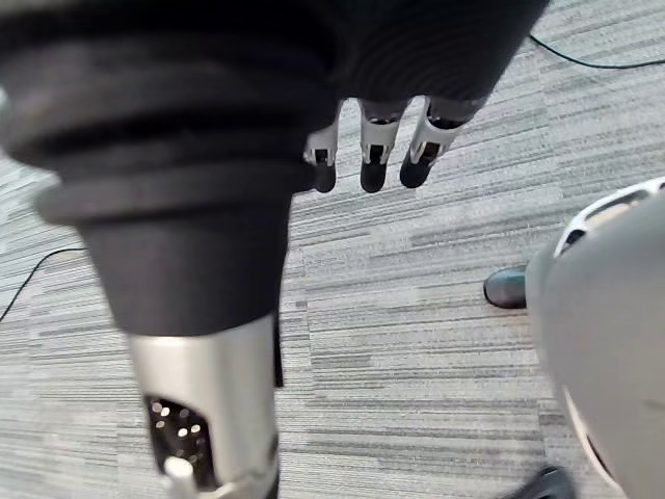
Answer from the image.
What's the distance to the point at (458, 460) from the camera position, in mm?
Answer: Approx. 519 mm
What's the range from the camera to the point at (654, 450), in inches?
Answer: Approx. 5.3 in
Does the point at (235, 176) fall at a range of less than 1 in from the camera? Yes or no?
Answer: No
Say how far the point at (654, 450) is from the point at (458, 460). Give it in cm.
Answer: Approx. 46.0 cm
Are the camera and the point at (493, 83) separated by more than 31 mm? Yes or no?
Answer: Yes
